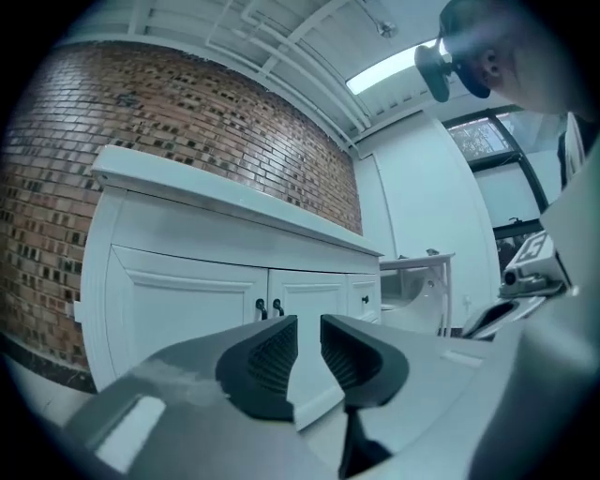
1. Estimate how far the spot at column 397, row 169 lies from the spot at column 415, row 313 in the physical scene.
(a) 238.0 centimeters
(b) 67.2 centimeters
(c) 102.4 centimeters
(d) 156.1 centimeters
d
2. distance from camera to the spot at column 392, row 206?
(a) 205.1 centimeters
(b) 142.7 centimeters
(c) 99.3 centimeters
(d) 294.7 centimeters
b
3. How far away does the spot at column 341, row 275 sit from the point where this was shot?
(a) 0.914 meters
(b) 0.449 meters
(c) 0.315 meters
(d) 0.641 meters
b
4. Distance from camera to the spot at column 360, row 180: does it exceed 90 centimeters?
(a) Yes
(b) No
a
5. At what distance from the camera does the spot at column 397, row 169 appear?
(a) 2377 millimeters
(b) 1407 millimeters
b
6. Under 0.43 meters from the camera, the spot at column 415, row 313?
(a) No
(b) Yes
a
